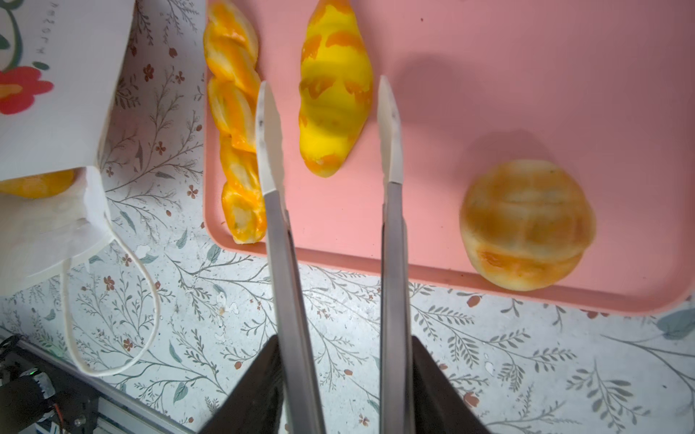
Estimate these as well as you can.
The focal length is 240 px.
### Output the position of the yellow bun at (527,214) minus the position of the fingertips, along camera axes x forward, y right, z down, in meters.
(0.047, 0.107, -0.049)

